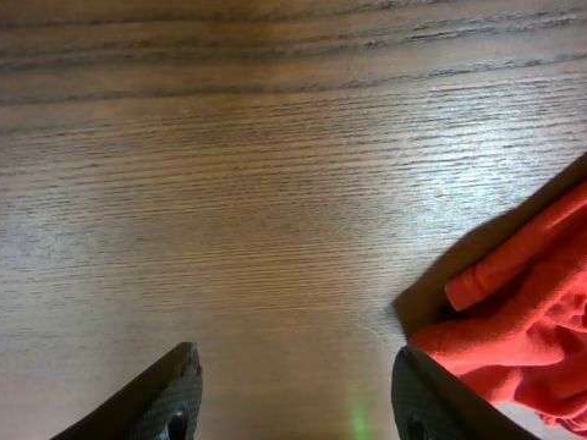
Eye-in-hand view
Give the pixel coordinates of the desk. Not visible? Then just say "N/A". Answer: (275, 183)
